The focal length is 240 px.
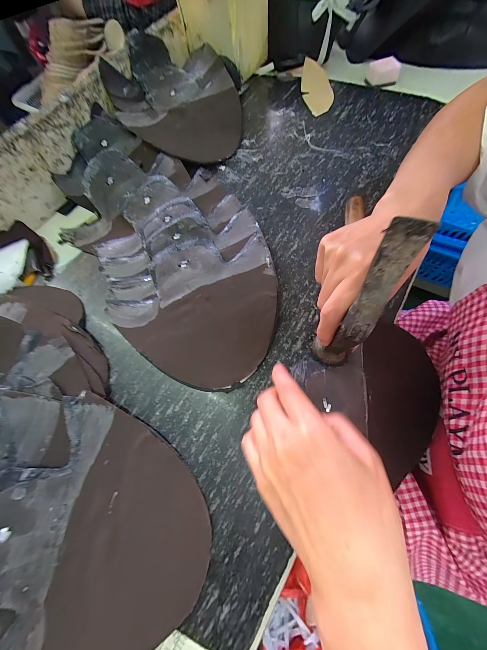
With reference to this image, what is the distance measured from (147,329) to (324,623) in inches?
9.94

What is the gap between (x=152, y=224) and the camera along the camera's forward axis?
1.031 feet

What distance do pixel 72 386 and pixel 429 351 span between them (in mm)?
447

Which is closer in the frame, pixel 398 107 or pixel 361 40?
pixel 398 107

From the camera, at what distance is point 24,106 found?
0.841 m

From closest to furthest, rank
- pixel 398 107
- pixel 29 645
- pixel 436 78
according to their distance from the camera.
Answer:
pixel 29 645
pixel 398 107
pixel 436 78

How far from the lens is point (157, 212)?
32.3cm

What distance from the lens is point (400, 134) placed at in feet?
1.149

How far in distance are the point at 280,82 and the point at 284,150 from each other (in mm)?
188

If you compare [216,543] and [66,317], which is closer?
[216,543]

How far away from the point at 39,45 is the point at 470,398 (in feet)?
6.000

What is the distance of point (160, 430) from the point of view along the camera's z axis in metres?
0.232

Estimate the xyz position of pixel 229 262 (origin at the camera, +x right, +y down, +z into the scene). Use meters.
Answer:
(-0.016, -0.076, 0.284)

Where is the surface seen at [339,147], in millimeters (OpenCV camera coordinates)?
(145, -268, 356)

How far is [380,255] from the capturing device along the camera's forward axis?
0.145 metres

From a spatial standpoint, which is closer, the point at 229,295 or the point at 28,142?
the point at 229,295

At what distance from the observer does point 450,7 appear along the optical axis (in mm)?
369

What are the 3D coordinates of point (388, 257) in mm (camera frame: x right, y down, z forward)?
(89, -42, 145)

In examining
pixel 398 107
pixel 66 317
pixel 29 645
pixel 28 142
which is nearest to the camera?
pixel 29 645

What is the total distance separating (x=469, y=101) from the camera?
0.225 m

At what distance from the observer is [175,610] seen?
17.6cm

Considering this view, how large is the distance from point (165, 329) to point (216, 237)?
0.443 feet

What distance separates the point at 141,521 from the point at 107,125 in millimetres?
529
